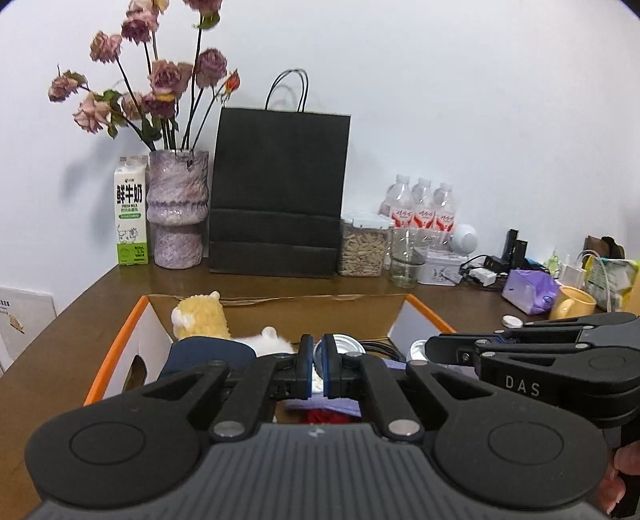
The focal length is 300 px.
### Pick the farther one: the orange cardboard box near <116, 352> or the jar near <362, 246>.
the jar

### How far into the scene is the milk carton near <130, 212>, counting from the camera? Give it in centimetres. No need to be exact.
53 centimetres

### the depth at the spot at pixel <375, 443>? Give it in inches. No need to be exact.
2 inches

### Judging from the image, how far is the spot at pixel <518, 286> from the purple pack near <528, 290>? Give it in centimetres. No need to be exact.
3 centimetres

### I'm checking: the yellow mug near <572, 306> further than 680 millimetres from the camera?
no

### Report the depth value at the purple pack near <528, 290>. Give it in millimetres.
518 millimetres

